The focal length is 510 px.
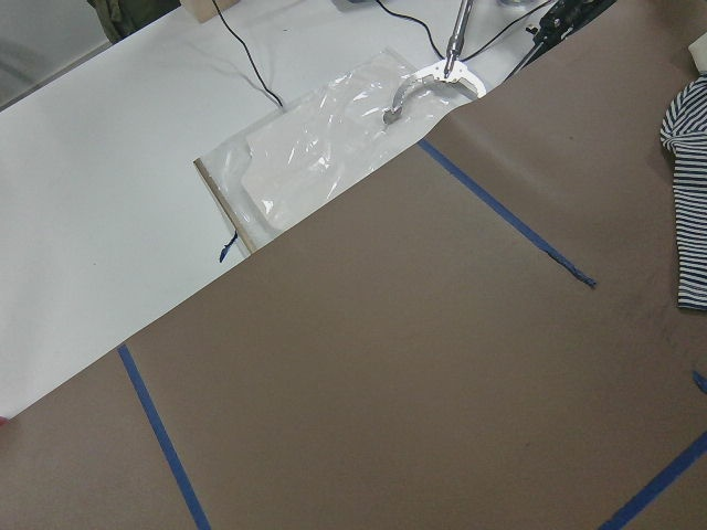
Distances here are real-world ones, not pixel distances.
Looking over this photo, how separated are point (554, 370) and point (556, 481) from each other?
9.2 cm

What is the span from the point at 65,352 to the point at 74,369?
31 mm

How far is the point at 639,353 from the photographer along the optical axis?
44.3cm

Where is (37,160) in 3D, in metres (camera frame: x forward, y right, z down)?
(0.871, -0.539, -0.183)

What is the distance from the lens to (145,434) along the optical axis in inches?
19.35

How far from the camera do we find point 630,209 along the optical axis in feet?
1.68

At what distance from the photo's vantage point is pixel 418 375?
470 millimetres

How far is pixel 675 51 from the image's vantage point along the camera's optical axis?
60.0 centimetres

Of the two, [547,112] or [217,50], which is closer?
[547,112]

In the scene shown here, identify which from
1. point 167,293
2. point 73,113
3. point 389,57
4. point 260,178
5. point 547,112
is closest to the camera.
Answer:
point 547,112

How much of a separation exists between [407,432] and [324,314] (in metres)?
0.14

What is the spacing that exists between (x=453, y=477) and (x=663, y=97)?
1.549 feet

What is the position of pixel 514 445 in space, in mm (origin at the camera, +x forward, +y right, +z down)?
(427, 133, 148)

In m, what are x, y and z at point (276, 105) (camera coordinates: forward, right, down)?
(0.831, -0.125, -0.263)

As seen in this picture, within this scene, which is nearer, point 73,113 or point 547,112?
point 547,112

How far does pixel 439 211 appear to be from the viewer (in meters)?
0.55

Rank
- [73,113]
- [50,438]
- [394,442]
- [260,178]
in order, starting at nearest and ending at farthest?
[394,442], [50,438], [260,178], [73,113]

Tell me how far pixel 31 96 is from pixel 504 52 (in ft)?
2.81

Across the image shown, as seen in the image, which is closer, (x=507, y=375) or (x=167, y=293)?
(x=507, y=375)

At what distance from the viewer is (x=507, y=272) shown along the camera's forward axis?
0.50 meters

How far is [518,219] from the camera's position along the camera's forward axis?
528 mm

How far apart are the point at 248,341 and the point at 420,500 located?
222 millimetres

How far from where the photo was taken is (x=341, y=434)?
0.46 meters
